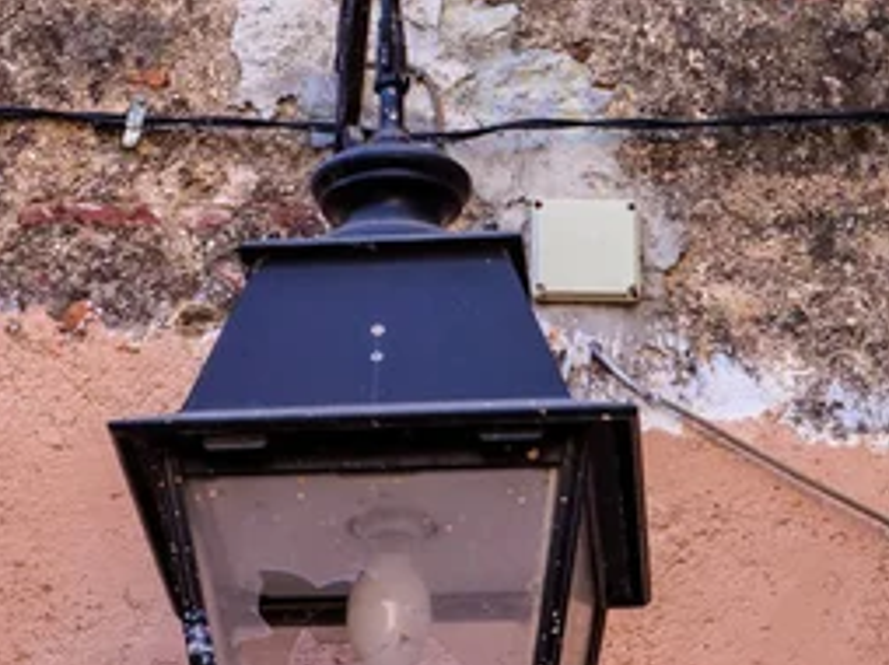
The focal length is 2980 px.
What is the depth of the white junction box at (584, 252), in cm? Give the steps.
Edges: (528, 252), (641, 252)
Real size ≈ 15.0 cm
Apparent size = 641 - 528 = 113 px
Depth = focal length × real size / apparent size = 2980 × 15.0 / 113 = 395.6 cm
